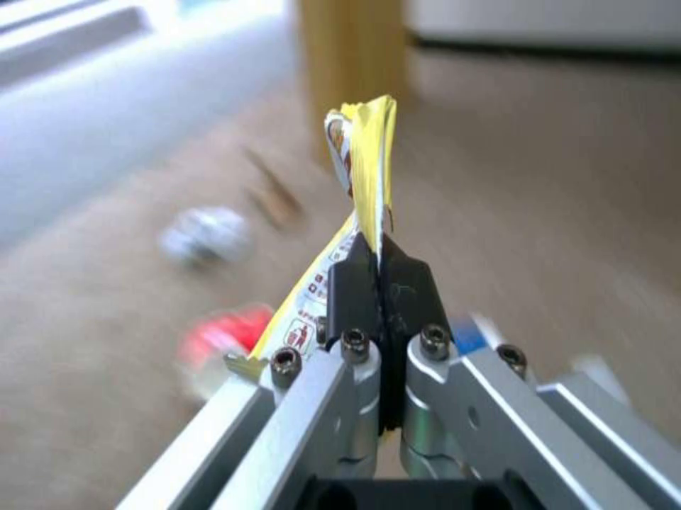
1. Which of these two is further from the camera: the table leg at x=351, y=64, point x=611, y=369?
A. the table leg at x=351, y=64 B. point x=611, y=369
A
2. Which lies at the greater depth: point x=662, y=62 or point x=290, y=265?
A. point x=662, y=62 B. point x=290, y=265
A
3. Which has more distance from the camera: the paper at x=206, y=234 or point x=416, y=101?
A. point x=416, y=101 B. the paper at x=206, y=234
A
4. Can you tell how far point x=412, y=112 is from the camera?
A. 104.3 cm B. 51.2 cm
A
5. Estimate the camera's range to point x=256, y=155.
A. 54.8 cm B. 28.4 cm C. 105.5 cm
C
